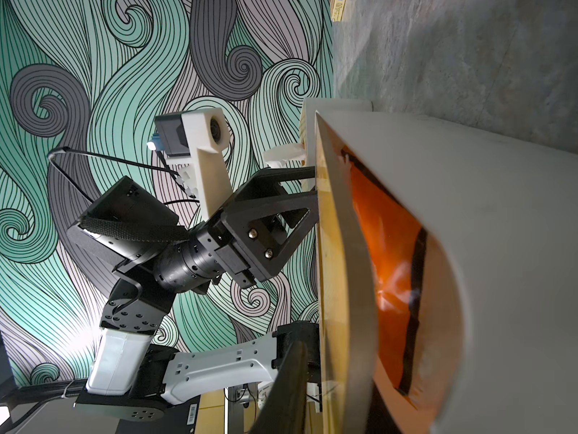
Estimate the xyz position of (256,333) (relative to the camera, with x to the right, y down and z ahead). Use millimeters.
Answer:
(-99, 350, 810)

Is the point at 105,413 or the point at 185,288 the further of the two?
the point at 105,413

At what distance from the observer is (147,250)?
268 mm

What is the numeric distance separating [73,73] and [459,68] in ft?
2.809

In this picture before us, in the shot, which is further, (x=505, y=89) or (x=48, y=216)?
(x=48, y=216)

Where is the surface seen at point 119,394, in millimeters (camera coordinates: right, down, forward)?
(-250, 247, 401)

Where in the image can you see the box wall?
(528, 263)

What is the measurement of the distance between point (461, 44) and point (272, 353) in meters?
0.455

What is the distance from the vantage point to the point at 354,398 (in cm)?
5.2

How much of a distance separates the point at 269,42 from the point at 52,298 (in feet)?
2.945

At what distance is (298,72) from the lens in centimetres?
66.6

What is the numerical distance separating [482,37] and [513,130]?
0.053 metres

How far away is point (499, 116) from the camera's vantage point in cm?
11.1

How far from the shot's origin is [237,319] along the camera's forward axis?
79.3 cm

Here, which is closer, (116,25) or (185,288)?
(185,288)

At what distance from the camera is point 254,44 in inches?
25.68

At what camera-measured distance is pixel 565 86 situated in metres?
0.081

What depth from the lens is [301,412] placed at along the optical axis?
0.211 feet

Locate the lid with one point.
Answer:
(341,263)
